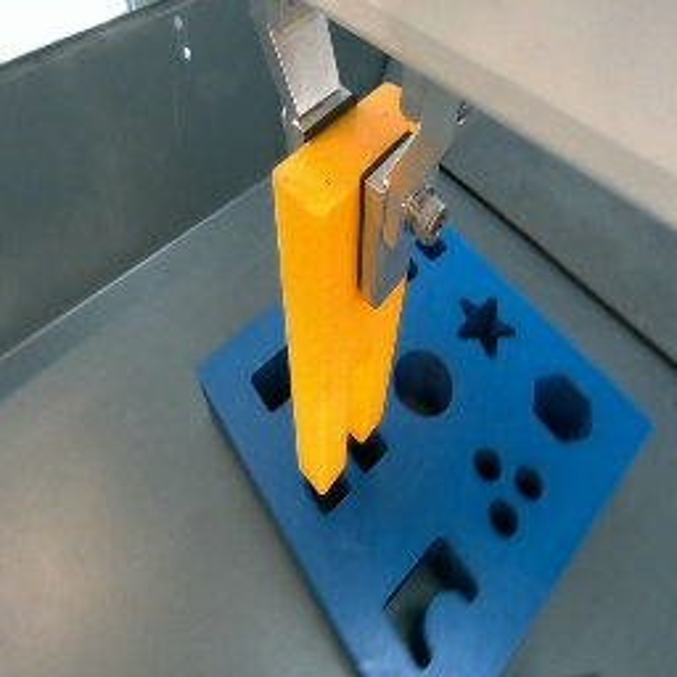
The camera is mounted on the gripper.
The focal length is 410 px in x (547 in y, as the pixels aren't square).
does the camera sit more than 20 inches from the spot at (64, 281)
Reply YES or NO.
NO.
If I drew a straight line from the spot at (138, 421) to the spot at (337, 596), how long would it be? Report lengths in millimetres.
196 millimetres.
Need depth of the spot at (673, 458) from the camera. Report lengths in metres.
0.321 metres.
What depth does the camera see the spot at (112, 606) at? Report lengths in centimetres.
27.0 centimetres.
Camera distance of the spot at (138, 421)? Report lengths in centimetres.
33.0 centimetres.
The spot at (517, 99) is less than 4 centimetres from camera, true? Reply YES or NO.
NO.
